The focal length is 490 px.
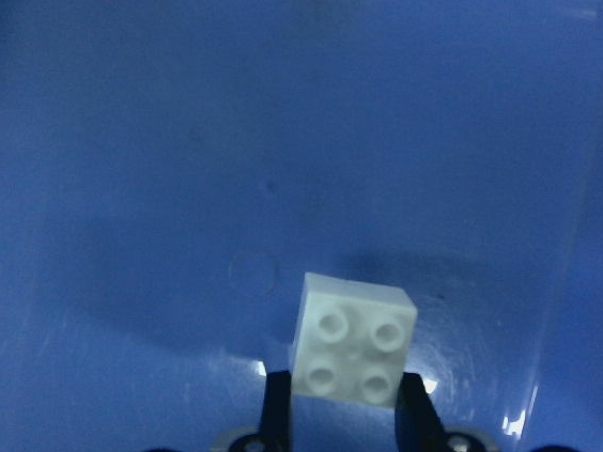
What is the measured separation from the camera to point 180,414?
171 millimetres

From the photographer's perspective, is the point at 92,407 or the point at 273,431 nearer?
the point at 273,431

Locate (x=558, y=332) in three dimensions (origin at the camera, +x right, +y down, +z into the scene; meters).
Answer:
(0.094, 0.039, 0.179)

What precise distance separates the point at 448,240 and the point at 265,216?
0.210 feet

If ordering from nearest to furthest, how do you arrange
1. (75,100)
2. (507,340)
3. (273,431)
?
(273,431) → (75,100) → (507,340)

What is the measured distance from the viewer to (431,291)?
6.81 inches

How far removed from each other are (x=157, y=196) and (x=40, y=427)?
0.288 feet

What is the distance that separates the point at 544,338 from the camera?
0.587 ft

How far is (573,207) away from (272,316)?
0.11 metres

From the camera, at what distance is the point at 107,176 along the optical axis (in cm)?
16.0

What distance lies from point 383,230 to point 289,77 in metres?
0.06

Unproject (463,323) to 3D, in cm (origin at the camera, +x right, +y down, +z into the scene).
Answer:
(5.8, 3.5, 17.6)

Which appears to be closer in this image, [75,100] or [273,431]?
[273,431]

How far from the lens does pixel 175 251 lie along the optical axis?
6.49 inches

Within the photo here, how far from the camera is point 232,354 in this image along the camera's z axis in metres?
0.17

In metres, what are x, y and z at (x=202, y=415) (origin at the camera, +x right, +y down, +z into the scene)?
(-0.034, 0.065, 0.172)

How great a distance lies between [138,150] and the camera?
0.16 m

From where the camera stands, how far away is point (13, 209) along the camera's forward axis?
15.9cm

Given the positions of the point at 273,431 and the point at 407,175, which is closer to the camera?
the point at 273,431

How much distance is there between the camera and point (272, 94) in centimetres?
16.1

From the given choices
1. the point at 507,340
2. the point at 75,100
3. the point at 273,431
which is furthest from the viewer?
the point at 507,340
